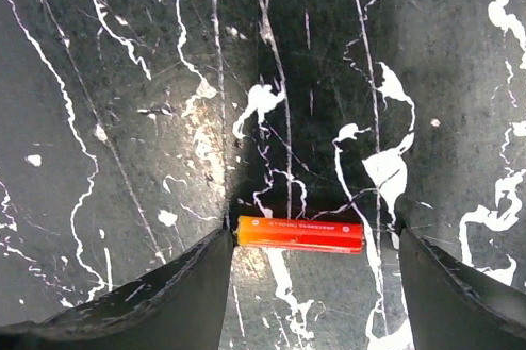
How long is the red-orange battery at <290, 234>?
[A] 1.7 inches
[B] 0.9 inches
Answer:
[A] 1.7 inches
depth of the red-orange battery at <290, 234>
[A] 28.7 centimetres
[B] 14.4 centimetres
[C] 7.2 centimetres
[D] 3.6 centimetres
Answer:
[B] 14.4 centimetres
